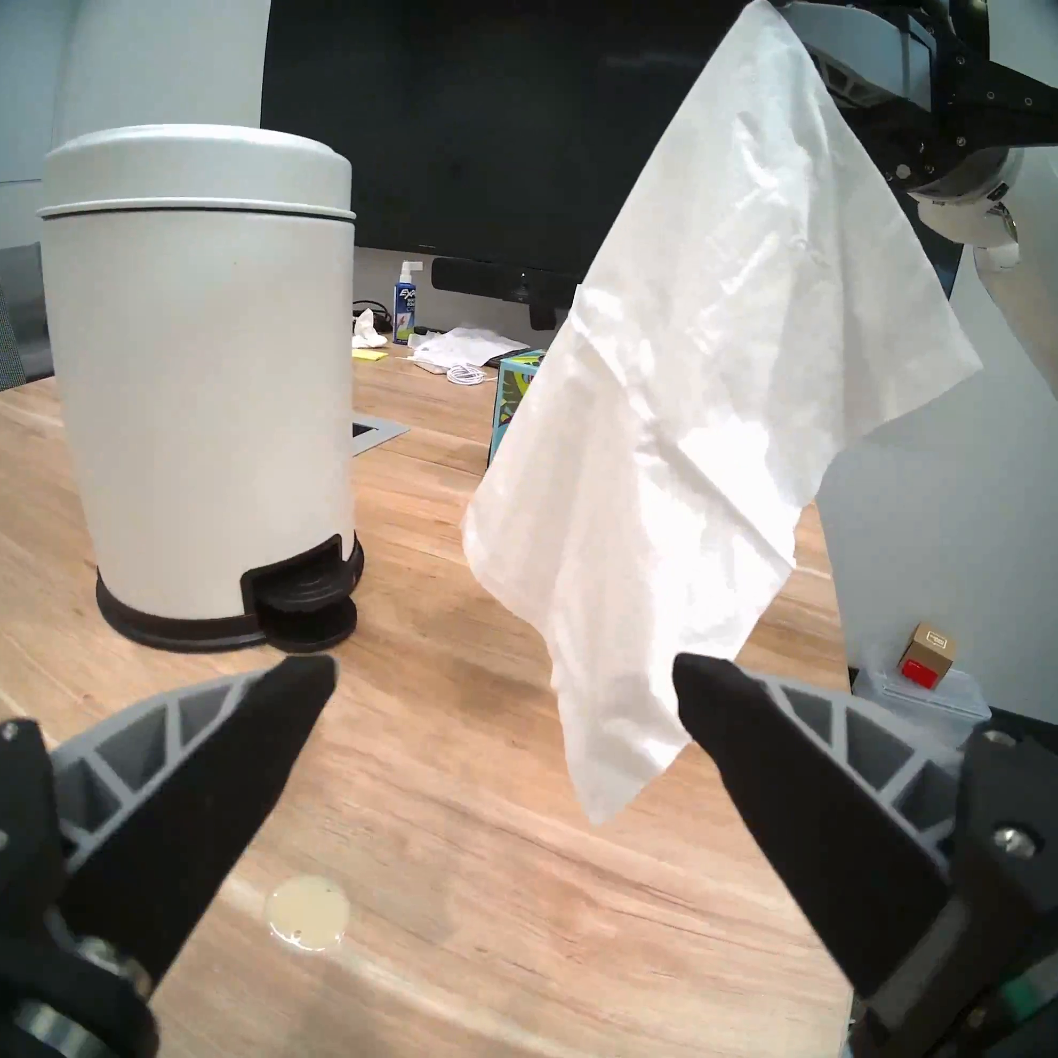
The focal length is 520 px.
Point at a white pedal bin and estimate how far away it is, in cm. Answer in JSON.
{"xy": [201, 383], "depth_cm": 22.7}
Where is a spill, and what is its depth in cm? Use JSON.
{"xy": [305, 911], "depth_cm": 17.9}
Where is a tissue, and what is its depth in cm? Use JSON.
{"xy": [700, 383], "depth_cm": 14.1}
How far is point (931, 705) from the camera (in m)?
1.120
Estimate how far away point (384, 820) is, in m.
0.218
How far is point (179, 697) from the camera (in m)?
0.077
